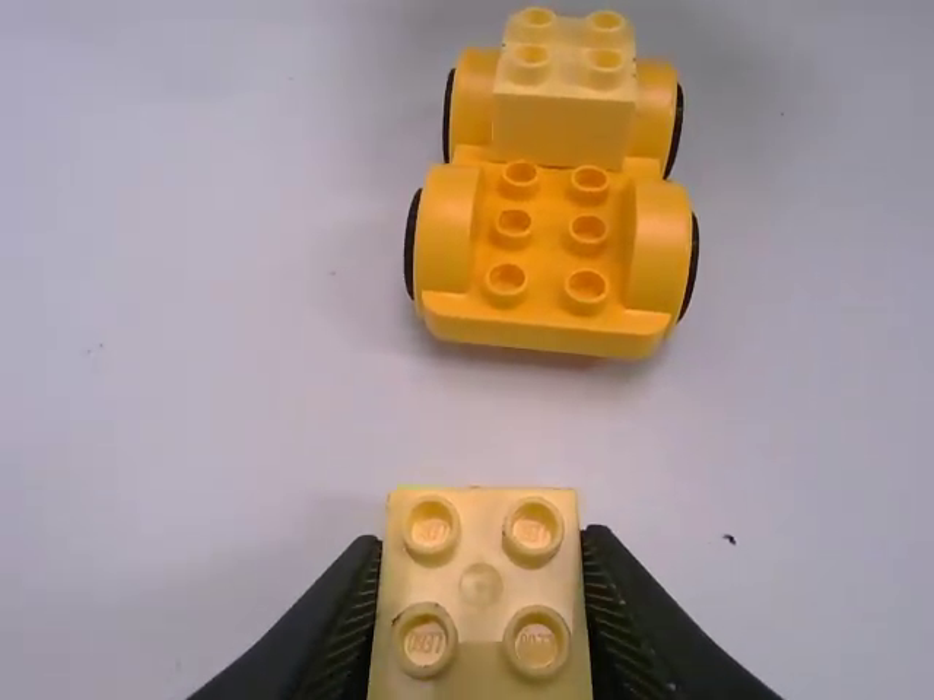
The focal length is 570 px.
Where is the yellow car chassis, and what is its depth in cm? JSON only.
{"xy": [550, 325], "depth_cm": 11.4}
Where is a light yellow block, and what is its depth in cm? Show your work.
Location: (565, 102)
Opposite edges: (493, 82), (638, 92)
Apparent size = sqrt((638 - 493)**2 + (92 - 82)**2) = 145 px
True size ~ 3.2 cm
Distance from the camera = focal length * true size / apparent size = 570 * 3.2 / 145 = 12.6 cm
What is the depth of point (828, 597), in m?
0.105
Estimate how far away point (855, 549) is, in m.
0.110
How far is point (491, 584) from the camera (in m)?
0.088
